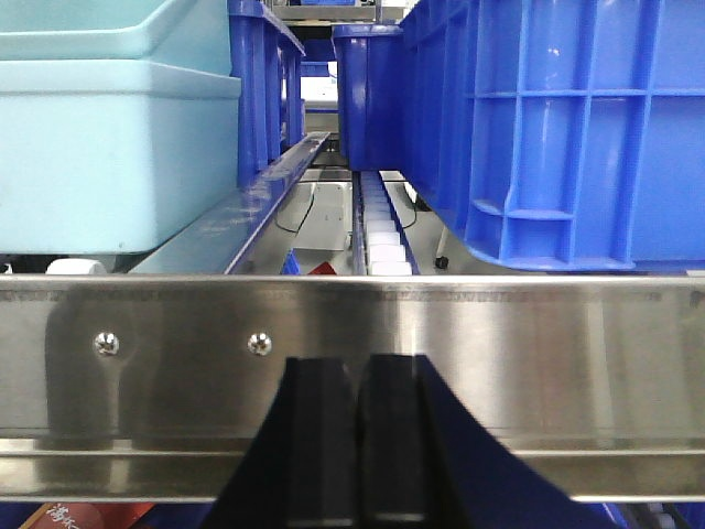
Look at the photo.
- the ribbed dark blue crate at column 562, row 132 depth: 250 mm.
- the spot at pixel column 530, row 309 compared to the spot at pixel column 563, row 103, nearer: The spot at pixel column 530, row 309.
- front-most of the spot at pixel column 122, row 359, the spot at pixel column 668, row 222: The spot at pixel column 122, row 359.
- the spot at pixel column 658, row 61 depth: 237 mm.
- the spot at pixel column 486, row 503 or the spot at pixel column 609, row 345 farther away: The spot at pixel column 609, row 345.
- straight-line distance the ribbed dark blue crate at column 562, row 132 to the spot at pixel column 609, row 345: 98 mm.
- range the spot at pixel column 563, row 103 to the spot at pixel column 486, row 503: 218 mm.
